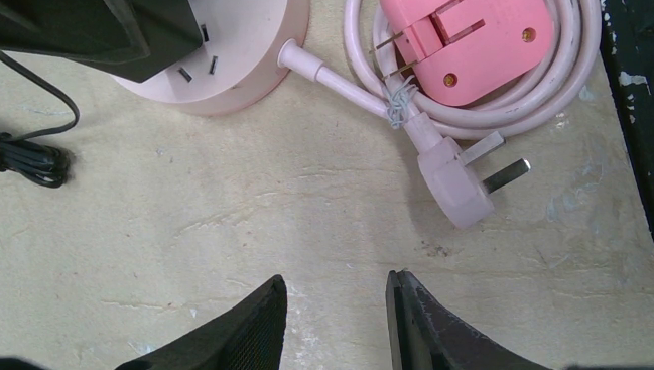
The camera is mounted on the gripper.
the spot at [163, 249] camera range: 231 mm.
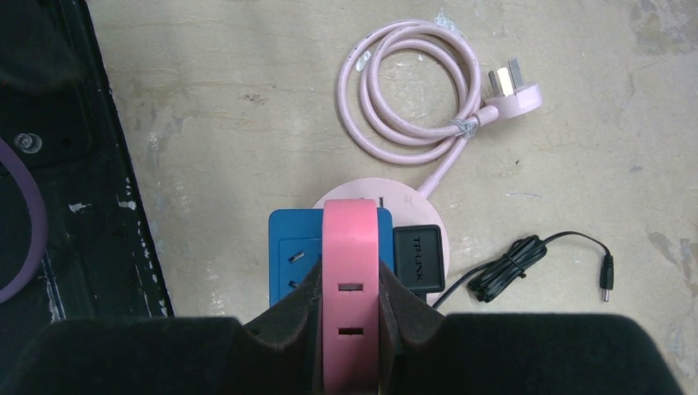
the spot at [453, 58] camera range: 274 mm.
